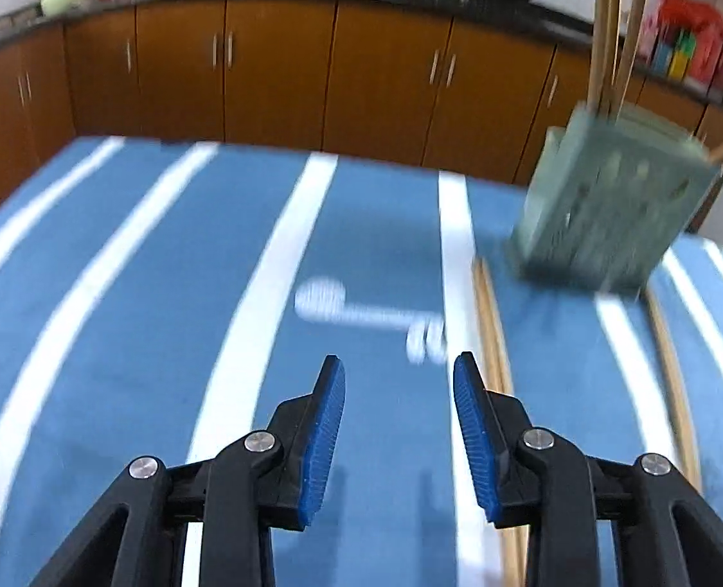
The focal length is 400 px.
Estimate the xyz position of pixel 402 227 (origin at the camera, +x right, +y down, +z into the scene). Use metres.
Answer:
(0.034, -0.055, 0.326)

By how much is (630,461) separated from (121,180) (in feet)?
1.574

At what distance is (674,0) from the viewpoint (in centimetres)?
109.4

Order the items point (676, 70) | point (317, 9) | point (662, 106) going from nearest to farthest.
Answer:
point (317, 9), point (662, 106), point (676, 70)

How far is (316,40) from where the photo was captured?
1.120 meters

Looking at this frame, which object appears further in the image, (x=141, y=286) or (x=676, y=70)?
(x=676, y=70)

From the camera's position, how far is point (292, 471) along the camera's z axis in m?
0.075

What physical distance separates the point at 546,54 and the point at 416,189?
117.4cm

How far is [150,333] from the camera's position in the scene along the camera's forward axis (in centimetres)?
22.2

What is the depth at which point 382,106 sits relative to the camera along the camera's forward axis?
1.287m

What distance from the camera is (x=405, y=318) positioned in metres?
0.256

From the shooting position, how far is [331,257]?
0.956 feet

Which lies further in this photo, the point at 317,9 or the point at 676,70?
the point at 676,70

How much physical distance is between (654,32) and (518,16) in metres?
0.920

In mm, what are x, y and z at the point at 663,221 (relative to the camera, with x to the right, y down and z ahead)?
(229, -51, 235)

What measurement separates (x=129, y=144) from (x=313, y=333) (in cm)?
34.9

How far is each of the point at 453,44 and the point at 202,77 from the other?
2.943 ft

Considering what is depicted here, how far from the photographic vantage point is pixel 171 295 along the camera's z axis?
0.805 ft

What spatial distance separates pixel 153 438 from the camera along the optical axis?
177 mm

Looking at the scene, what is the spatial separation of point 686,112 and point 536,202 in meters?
1.643

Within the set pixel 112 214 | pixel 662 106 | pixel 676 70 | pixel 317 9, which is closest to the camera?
pixel 112 214

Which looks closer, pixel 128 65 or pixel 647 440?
pixel 647 440

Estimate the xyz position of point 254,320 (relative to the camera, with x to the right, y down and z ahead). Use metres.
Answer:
(-0.067, 0.017, 0.241)
